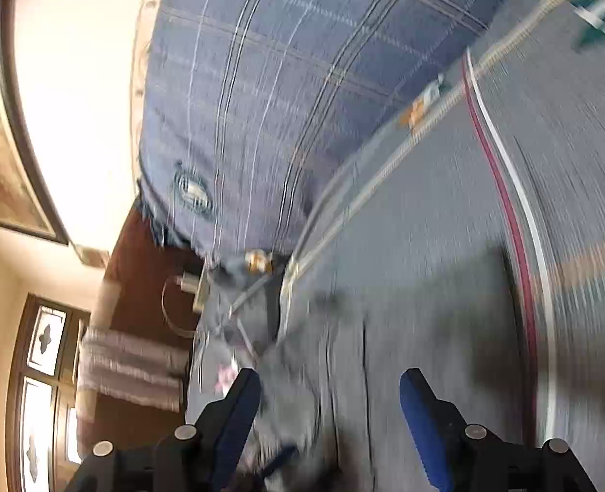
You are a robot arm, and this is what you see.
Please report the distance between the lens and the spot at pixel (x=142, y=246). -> Roughly 85.6 cm.
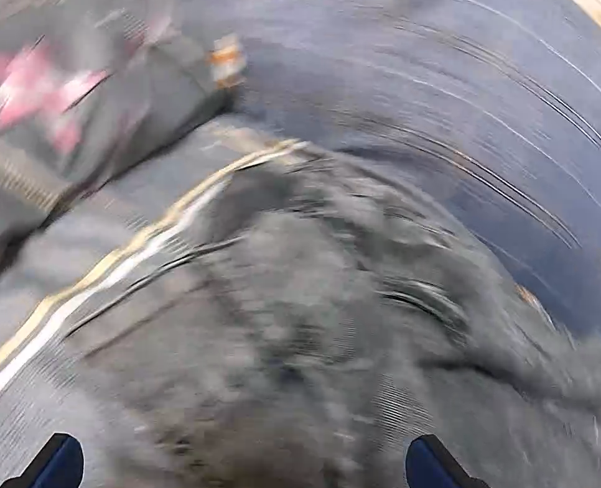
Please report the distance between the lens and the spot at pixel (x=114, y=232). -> Roughly 22.1 cm.
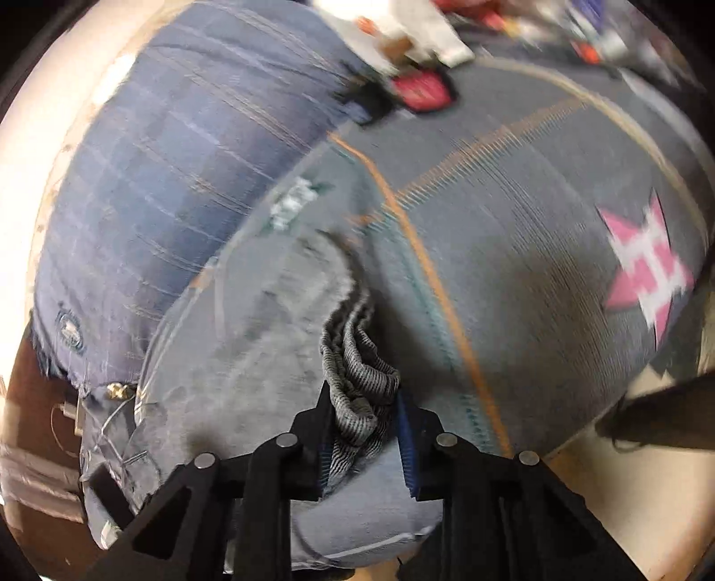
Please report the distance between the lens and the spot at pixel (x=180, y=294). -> Roughly 51.2 cm.
